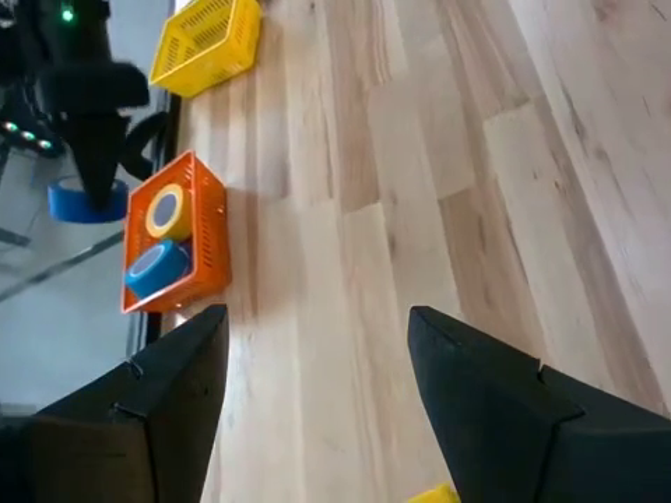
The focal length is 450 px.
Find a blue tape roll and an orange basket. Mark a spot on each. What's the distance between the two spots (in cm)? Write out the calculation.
Blue tape roll: at (160, 267), depth ≈ 42.9 cm
Orange basket: at (206, 280), depth ≈ 42.5 cm
Offset in the image plane ≈ 4.6 cm
Depth offset = 42.9 - 42.5 = 0.4 cm
Distance = sqrt(offset in the image plane^2 + depth offset^2) = sqrt(4.6^2 + 0.4^2) = 4.6 cm
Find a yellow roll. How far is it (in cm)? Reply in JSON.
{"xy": [168, 215], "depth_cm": 48.4}
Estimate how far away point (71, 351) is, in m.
2.303
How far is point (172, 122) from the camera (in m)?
0.623
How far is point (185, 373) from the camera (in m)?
0.072
